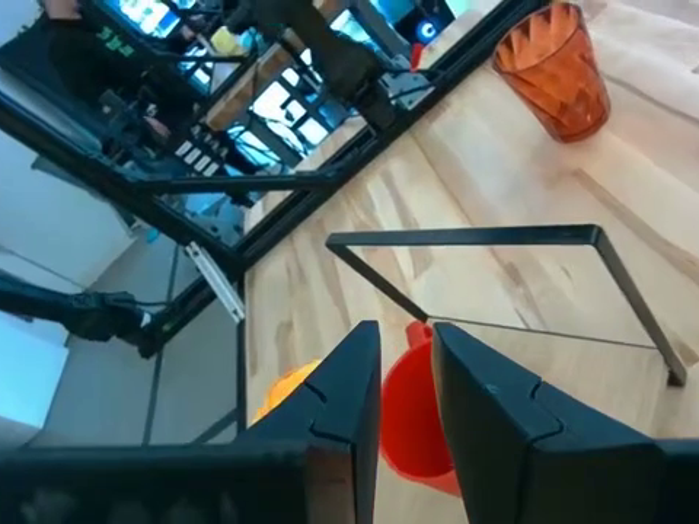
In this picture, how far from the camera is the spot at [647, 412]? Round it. roughly 11 in
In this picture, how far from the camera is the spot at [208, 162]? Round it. roughly 76 in
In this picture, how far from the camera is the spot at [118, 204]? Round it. roughly 29 in
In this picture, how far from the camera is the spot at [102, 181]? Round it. roughly 28 in
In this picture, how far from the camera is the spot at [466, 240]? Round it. roughly 10 in
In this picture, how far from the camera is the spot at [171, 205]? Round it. roughly 30 in
